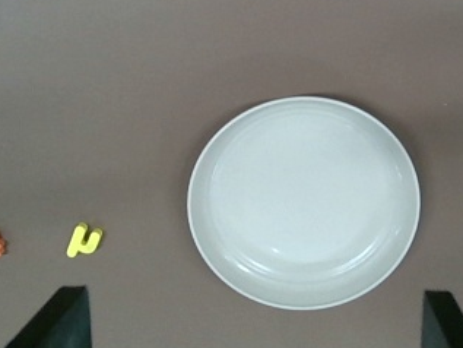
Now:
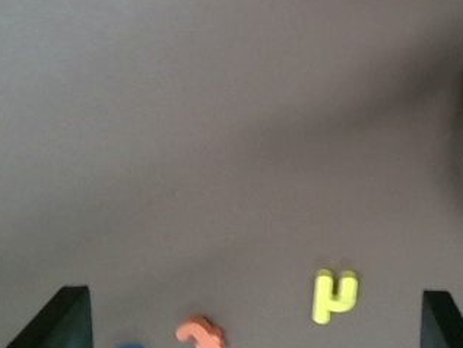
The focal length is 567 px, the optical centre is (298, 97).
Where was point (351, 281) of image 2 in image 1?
[97, 236]
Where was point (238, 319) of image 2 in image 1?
[18, 238]
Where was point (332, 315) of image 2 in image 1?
[78, 253]
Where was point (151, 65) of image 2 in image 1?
[12, 61]
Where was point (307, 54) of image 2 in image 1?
[110, 89]
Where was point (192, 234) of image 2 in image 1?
[5, 173]
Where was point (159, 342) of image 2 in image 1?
out of view
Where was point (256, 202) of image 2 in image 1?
[52, 166]
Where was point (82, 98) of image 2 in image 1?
out of view
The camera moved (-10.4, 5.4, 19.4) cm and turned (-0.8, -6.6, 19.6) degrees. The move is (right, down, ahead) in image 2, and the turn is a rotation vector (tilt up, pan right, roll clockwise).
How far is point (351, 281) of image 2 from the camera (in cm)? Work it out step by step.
In image 1: (97, 236)
Lens distortion: small
Without the rotation = (97, 236) rotated by (0.8, 6.6, -19.6) degrees = (222, 271)
Parallax in x = 222 - 351 = -129 px
Pixels from centre = 222 - 298 = -76 px
Depth = (focal length · move right - pixels from centre · move ahead) / parallax = (567 · (-10.4) - (-76) · 19.4) / (-129) = (-5896.8 - (-1474.4)) / (-129) = -4422.4 / (-129) = 34.3 cm
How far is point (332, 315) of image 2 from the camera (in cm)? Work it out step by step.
In image 1: (78, 253)
Lens distortion: small
Without the rotation = (78, 253) rotated by (0.8, 6.6, -19.6) degrees = (210, 292)
Parallax in x = 210 - 332 = -122 px
Pixels from centre = 210 - 298 = -88 px
Depth = (focal length · move right - pixels from centre · move ahead) / parallax = (567 · (-10.4) - (-88) · 19.4) / (-122) = (-5896.8 - (-1707.2)) / (-122) = -4189.6 / (-122) = 34.3 cm
